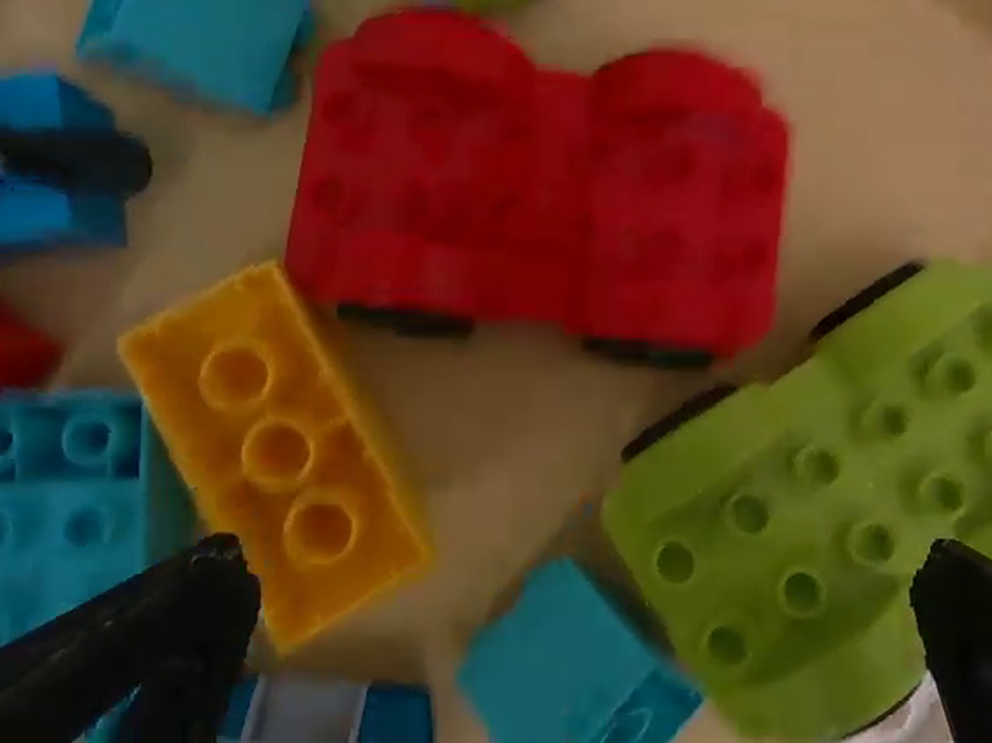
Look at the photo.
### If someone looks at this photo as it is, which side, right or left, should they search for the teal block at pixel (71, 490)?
left

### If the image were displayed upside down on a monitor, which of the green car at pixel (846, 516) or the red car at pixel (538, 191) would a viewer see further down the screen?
the red car

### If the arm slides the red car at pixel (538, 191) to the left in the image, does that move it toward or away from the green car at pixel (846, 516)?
away from

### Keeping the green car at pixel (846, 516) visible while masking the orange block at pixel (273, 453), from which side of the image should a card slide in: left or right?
left

